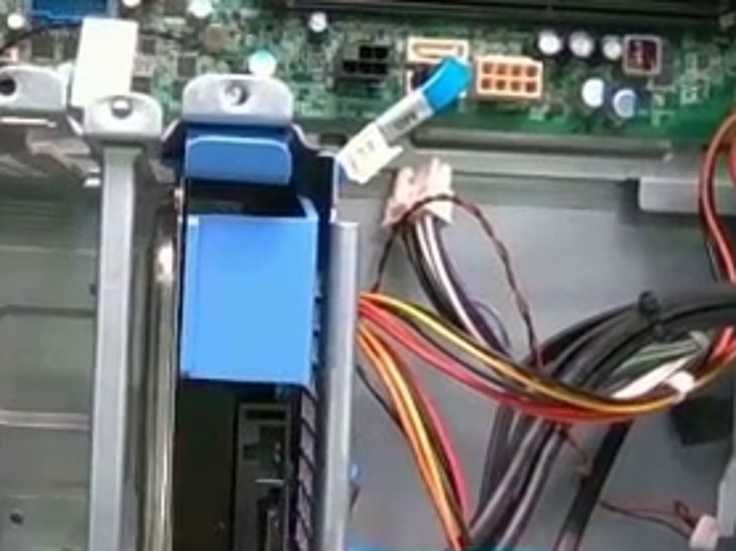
Measured from the camera, the disk at (247, 298) is 0.17 metres away.
Between the spot at pixel (446, 353) and the spot at pixel (165, 348), the one that comes first in depth is the spot at pixel (165, 348).
The spot at pixel (78, 504) lies at roughly 0.31 metres from the camera.
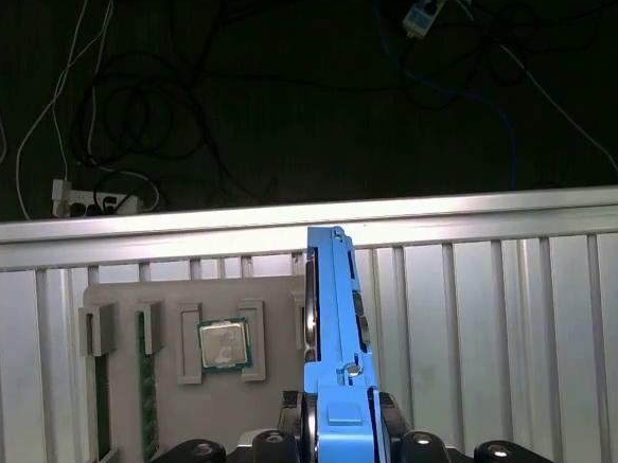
Measured from the camera, the chip at (225, 342) is 0.31 metres away.
Between the spot at pixel (314, 56) and the slatted bench at (525, 335), the one that comes first in depth is the slatted bench at (525, 335).
The grey tray at (176, 302) lies at roughly 0.32 metres from the camera.
